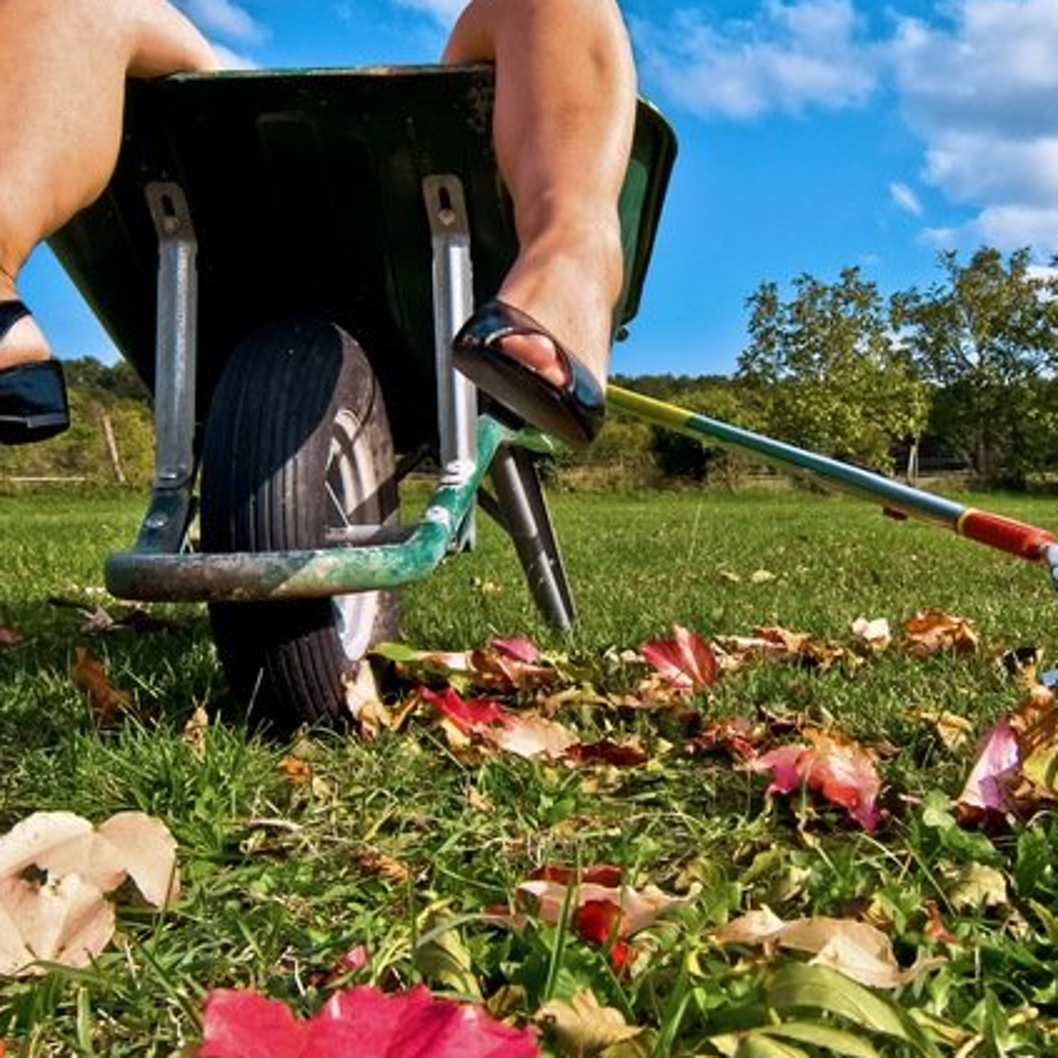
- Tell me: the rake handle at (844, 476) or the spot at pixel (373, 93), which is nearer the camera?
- The spot at pixel (373, 93).
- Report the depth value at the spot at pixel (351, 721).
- The camera is 1223 mm from the spot at pixel (351, 721).
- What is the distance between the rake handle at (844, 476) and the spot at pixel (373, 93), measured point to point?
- 658 mm or so.
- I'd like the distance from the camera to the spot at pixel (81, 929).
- Maybe 784 mm.
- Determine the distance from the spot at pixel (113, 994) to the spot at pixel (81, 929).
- ~63 mm
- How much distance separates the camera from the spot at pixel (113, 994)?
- I'd estimate 737 mm.
